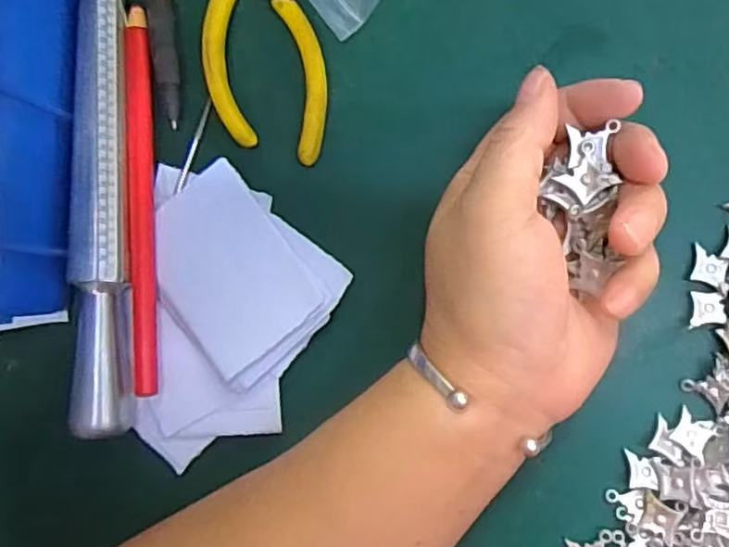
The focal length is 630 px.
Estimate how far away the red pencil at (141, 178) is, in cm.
25.5
